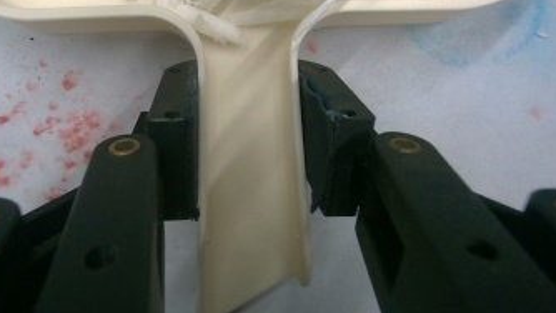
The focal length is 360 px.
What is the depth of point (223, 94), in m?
0.10
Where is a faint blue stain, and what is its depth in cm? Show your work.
Position in the image: (495, 32)
Endpoints: (428, 54), (546, 14)
Size in pixels = √((546 − 428)² + (54 − 14)²) = 125 px
Real size ≈ 3.9 cm
Distance = focal length × real size / size in pixels = 360 × 3.9 / 125 = 11.2 cm
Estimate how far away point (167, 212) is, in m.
0.08
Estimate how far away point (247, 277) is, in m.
0.10
